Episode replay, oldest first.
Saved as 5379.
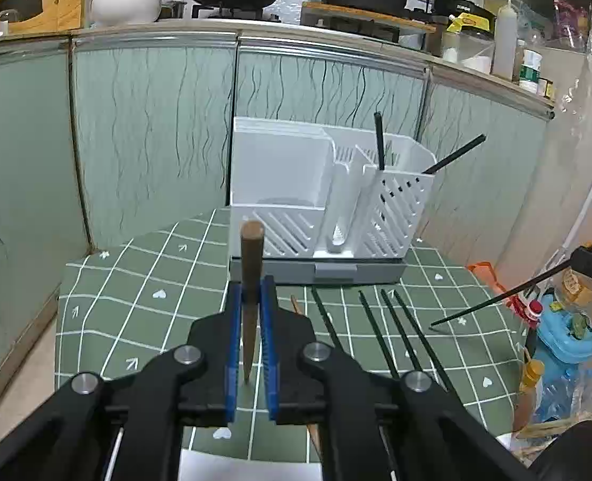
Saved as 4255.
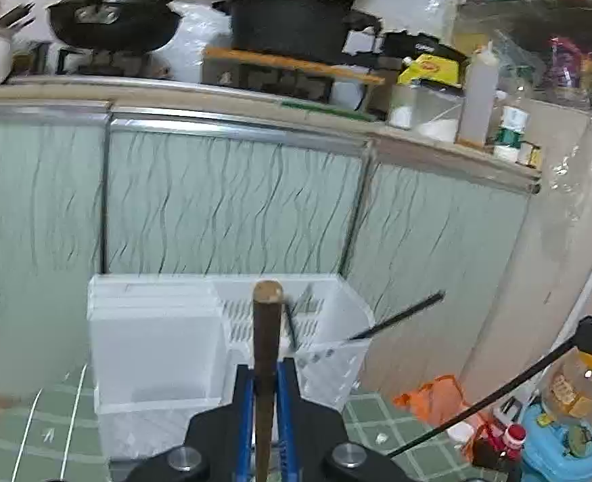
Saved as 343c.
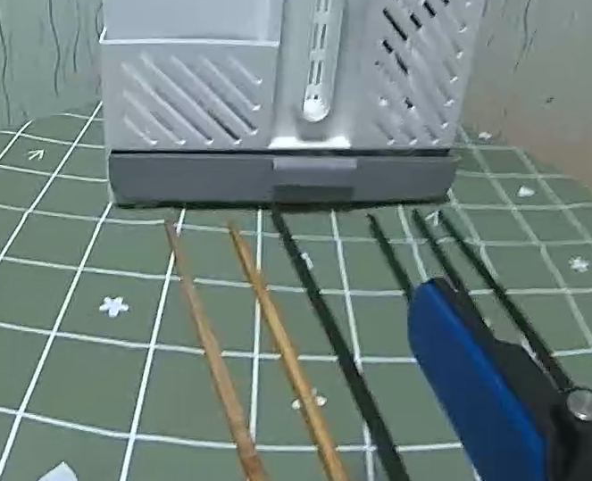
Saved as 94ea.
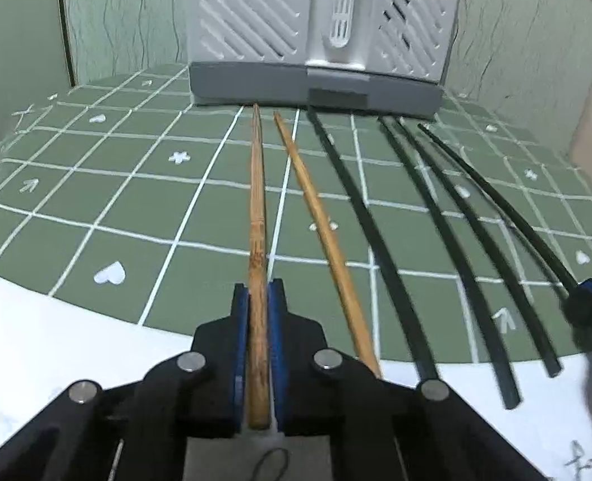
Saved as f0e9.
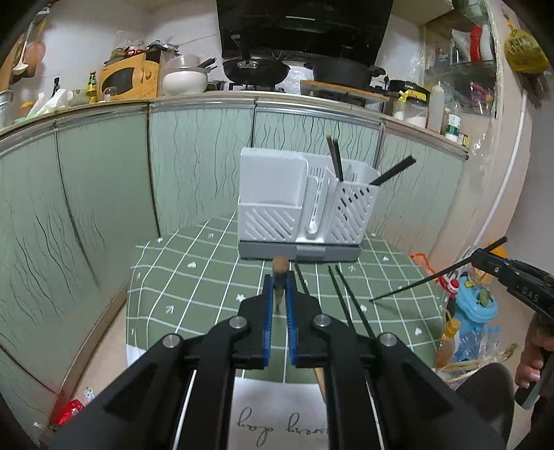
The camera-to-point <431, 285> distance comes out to 0.352 m.
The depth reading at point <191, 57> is 0.587 m.
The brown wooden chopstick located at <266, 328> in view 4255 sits 0.100 m from the camera.
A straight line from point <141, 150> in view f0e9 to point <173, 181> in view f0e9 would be 0.205 m long.
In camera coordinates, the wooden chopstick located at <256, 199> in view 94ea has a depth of 0.183 m.
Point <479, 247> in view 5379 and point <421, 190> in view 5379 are 0.696 m apart.
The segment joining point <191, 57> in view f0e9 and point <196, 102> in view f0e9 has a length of 0.228 m.
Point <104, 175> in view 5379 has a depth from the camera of 0.790 m.
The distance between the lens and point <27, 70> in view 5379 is 0.463 m.
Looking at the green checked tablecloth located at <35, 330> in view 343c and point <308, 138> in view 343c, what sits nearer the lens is the green checked tablecloth located at <35, 330> in view 343c.
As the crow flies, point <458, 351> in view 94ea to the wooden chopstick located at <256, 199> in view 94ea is 0.127 m.
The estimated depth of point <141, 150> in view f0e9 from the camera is 0.699 m.
